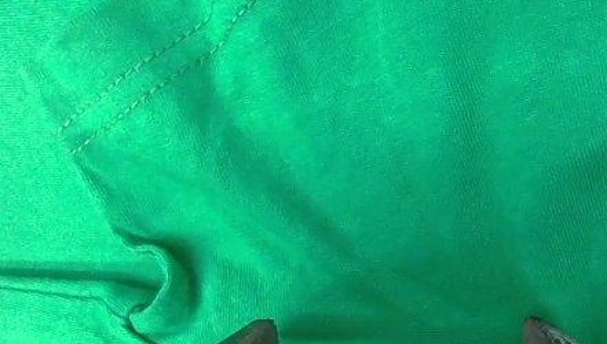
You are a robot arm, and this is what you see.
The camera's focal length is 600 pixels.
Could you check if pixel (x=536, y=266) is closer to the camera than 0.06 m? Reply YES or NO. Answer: NO
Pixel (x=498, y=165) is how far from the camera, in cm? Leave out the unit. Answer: 13
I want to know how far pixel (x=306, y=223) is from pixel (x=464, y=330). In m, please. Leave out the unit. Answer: 0.05
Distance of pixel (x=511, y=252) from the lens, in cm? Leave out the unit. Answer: 14
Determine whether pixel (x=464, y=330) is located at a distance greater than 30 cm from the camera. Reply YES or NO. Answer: NO
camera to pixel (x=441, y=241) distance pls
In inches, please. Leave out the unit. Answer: 6
